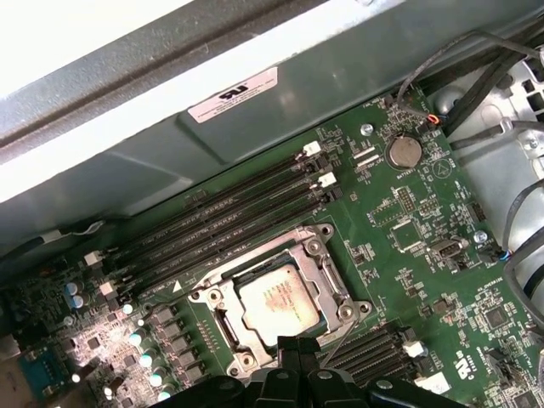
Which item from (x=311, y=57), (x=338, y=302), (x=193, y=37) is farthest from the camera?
(x=338, y=302)

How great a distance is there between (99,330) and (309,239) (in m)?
0.150

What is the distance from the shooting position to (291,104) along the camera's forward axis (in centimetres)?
15.2

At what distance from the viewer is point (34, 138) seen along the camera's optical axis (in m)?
0.068

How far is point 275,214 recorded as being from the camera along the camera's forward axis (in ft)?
0.704

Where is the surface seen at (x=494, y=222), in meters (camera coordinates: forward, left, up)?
(0.229, -0.153, -0.009)

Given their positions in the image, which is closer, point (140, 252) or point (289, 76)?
point (289, 76)

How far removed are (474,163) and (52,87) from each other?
0.807 feet

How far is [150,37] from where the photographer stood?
0.066m

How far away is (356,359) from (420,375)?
0.140 ft

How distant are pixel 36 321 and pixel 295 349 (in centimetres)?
18.2

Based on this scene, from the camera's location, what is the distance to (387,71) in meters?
0.176

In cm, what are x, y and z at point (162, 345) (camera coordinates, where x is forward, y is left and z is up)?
(21.8, 7.1, -8.9)

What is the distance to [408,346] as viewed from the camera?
0.199 meters

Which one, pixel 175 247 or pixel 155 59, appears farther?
pixel 175 247

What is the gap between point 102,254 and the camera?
0.677 ft

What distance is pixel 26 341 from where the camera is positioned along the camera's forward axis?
201 millimetres
